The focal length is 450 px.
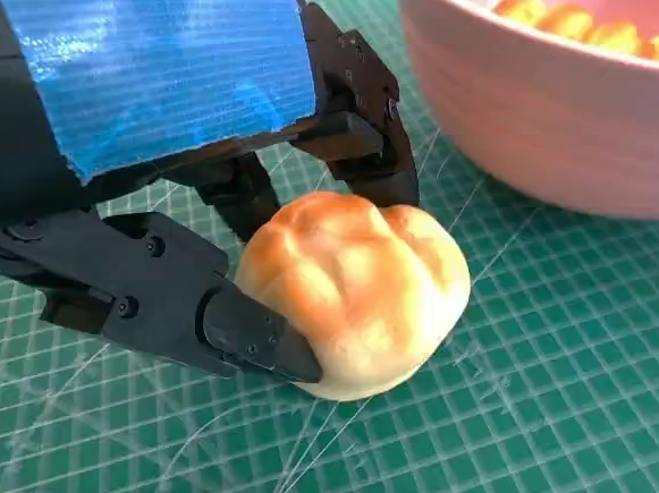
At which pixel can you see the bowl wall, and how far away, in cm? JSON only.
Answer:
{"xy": [543, 118], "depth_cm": 13.6}

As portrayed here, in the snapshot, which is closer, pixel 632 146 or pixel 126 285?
pixel 126 285

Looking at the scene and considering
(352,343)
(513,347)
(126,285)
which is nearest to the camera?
(126,285)

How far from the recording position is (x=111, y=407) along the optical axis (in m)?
0.157

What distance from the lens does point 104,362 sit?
0.551ft

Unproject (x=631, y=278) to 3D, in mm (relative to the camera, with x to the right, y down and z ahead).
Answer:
(125, 13, 183)

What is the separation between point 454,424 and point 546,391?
3.6 centimetres

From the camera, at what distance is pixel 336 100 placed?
0.110 meters

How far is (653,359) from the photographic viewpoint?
162mm

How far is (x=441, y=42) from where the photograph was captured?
0.479 feet

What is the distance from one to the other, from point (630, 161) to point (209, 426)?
0.523ft

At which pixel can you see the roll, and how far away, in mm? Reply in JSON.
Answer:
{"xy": [355, 291], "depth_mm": 126}

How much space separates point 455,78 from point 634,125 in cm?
5.7

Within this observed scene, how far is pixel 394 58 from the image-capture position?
0.933 feet

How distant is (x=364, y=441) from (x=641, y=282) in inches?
5.15

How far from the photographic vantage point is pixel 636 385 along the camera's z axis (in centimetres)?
15.7

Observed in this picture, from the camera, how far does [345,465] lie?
0.474 feet

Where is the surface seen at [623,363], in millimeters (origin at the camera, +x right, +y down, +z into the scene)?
(107, 43, 162)
